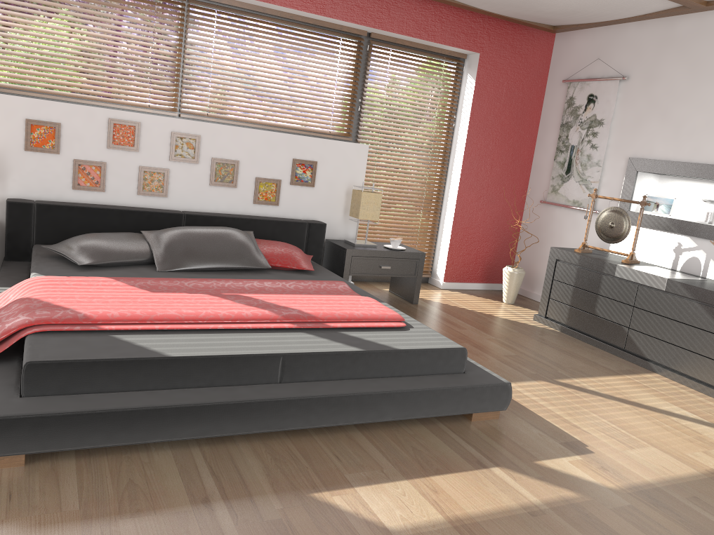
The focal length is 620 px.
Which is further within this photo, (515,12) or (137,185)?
(515,12)

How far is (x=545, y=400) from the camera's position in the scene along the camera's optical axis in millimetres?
3258

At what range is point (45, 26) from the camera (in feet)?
13.4

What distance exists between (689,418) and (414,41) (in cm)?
355

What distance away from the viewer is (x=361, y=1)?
15.8ft

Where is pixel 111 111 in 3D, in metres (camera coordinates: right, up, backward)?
(-1.62, 1.03, -4.12)

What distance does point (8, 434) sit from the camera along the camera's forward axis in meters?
1.96

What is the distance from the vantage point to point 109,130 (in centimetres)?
413

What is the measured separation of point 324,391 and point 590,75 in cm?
412

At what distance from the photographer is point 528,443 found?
2.71 metres

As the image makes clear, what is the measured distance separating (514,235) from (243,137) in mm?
2828

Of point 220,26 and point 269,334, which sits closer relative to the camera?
point 269,334

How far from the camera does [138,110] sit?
4432 millimetres

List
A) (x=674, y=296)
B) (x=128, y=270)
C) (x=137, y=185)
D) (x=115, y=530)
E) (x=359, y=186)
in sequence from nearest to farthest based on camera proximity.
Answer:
(x=115, y=530) < (x=128, y=270) < (x=674, y=296) < (x=137, y=185) < (x=359, y=186)

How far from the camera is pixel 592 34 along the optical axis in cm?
530

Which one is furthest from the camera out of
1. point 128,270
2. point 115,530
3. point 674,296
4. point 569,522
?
point 674,296

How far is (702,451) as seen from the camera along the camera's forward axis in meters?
2.87

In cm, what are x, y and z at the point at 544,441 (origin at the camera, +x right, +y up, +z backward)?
(83, -77, -275)

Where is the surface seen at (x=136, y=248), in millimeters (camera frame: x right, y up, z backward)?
(-1310, 112, -3697)

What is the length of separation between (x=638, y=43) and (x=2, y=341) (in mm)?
4809

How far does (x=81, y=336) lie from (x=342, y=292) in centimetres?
153

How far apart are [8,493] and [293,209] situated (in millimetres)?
3213

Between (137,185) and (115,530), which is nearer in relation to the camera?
(115,530)
